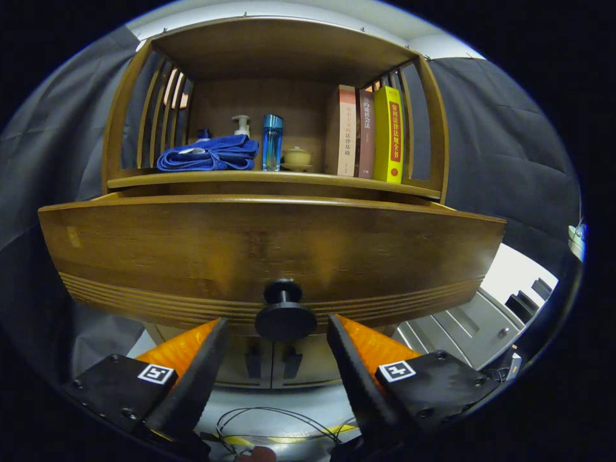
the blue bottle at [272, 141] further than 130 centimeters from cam nope
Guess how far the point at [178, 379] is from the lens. 5.4 centimeters from the camera.
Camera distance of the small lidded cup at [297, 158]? Estimated at 51.1 centimeters.
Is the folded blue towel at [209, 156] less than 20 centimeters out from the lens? nope
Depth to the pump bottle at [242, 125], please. The depth is 49.9 centimeters.
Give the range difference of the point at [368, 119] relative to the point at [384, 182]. The point at [368, 119] sits 13.5 centimeters further back.
